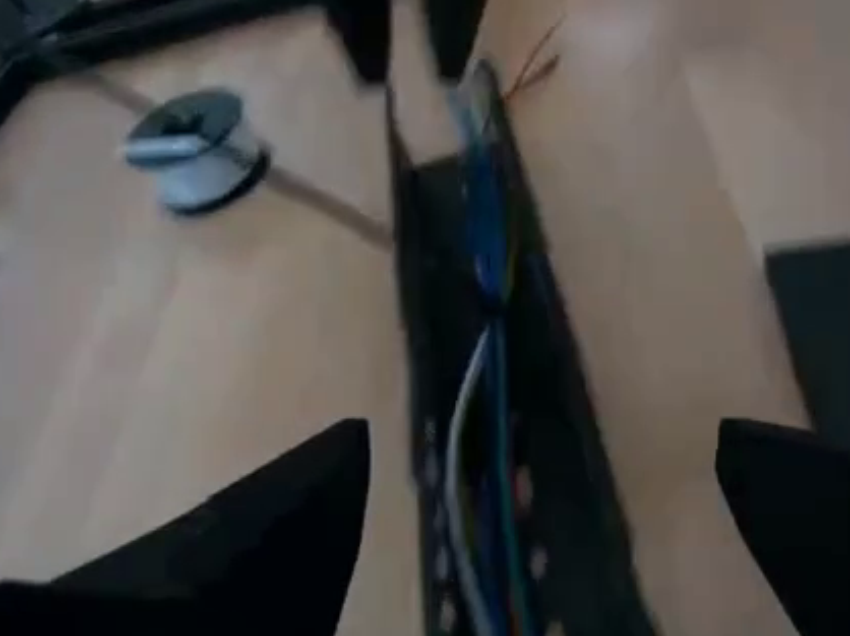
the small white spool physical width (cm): 5
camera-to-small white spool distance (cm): 33
